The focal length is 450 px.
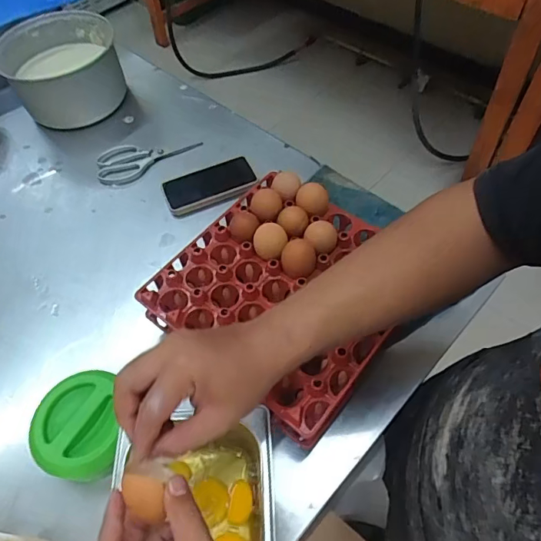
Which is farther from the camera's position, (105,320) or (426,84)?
(426,84)

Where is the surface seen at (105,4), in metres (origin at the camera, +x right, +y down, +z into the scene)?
(-0.893, -1.443, 2.441)

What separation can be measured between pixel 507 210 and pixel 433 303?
0.319ft

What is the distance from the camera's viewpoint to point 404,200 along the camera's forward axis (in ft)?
6.760

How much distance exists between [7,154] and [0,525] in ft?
2.185

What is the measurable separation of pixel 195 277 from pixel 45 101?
1.655 feet

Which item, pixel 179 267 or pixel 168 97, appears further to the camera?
pixel 168 97

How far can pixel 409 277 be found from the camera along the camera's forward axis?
0.368m

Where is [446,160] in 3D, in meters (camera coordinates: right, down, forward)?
(0.763, -0.479, 1.958)

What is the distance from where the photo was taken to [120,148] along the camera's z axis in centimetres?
85.9

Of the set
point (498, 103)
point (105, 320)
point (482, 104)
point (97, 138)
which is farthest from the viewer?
point (482, 104)

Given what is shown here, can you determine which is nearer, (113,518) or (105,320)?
(113,518)

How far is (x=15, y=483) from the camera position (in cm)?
56.9

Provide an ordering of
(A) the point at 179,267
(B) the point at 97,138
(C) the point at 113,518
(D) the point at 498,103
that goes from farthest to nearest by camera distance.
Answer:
(D) the point at 498,103
(B) the point at 97,138
(A) the point at 179,267
(C) the point at 113,518

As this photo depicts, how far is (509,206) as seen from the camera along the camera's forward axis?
1.199ft

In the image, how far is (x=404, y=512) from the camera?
473 mm

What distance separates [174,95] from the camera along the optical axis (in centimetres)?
91.3

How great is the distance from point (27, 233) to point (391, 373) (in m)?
0.635

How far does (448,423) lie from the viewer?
0.401 m

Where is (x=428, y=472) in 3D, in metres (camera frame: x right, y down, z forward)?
(0.143, 0.183, 0.409)

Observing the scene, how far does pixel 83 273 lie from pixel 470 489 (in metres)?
0.619

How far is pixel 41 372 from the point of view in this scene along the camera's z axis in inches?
25.47

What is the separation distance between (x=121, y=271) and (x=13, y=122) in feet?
1.495
